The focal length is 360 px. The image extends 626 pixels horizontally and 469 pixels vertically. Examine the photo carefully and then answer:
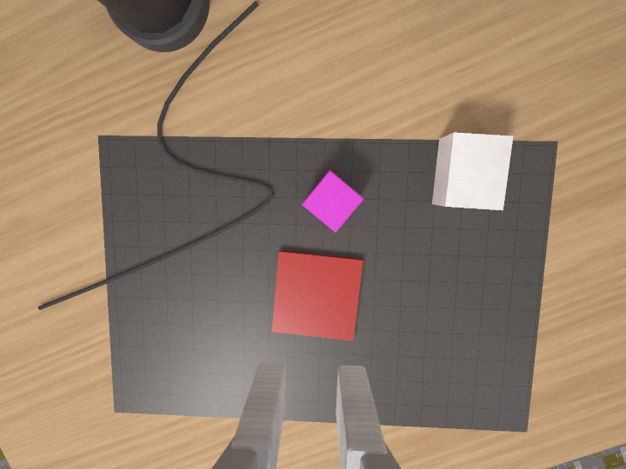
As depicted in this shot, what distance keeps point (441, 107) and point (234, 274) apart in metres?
0.26

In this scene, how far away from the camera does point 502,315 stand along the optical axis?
357 millimetres

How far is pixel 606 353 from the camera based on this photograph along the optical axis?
0.36m

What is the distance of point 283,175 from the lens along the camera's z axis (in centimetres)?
34.9

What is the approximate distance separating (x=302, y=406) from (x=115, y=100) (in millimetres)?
360

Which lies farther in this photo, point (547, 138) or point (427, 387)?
point (427, 387)

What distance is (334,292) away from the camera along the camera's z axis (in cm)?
35.4

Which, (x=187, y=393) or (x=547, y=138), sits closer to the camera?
(x=547, y=138)

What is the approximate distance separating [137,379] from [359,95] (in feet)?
1.21

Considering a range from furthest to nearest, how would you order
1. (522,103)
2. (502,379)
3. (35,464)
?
1. (35,464)
2. (502,379)
3. (522,103)

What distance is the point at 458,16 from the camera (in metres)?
0.32

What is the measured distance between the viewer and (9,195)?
0.36 m

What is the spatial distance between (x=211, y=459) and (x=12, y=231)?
31.8cm

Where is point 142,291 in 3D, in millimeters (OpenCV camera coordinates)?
(-176, 59, 371)

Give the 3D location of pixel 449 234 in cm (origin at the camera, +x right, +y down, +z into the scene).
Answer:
(13.2, 0.0, 34.9)

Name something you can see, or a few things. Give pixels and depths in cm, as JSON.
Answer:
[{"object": "tile", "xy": [316, 295], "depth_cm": 35.6}, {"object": "cube", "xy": [332, 201], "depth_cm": 31.1}, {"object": "block", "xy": [472, 170], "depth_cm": 30.1}]

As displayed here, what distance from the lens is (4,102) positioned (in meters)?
0.35

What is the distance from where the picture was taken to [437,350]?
0.36 m
